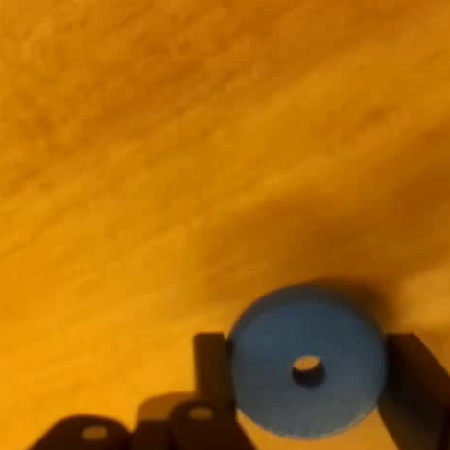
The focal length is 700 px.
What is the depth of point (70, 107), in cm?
16.8
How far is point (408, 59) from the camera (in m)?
0.150
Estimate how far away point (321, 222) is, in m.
0.169
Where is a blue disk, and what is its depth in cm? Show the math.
Position in the image: (308, 360)
Opposite edges: (306, 285), (311, 437)
Size in the image = √((311 - 306)² + (437 - 285)²) = 152 px
Actual size ≈ 3.5 cm
Depth = focal length × actual size / size in the image = 700 × 3.5 / 152 = 16.1 cm
